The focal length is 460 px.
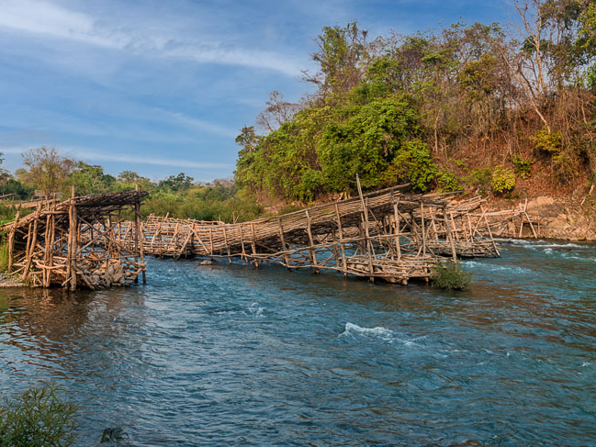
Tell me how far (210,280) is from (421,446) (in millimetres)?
14954

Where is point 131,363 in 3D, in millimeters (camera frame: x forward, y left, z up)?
(10031, 3618, -3041)

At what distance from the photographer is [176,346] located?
11.2 metres

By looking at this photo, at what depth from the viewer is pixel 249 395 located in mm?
8447

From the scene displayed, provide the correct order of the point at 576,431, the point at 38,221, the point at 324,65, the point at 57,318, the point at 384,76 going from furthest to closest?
1. the point at 324,65
2. the point at 384,76
3. the point at 38,221
4. the point at 57,318
5. the point at 576,431

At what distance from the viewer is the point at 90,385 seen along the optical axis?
28.8ft

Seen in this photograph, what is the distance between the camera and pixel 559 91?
1367 inches

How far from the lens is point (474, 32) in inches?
1581

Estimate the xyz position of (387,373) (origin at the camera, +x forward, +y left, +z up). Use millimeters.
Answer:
(9231, -1825, -3033)

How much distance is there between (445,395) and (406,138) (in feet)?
107

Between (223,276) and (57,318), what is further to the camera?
(223,276)

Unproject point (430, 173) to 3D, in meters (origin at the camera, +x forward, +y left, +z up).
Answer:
(37.43, -10.88, 4.15)

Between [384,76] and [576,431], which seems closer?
[576,431]

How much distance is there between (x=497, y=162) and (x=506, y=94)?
5742 mm

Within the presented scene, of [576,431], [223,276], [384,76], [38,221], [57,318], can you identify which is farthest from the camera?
[384,76]

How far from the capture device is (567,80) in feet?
112

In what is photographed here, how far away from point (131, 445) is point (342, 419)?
3229mm

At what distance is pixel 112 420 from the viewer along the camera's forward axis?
7460mm

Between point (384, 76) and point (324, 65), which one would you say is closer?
point (384, 76)

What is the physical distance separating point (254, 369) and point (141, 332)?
13.8 feet

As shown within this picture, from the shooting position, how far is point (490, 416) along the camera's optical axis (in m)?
7.47

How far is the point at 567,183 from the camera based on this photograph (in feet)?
107

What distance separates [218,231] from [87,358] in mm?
15921
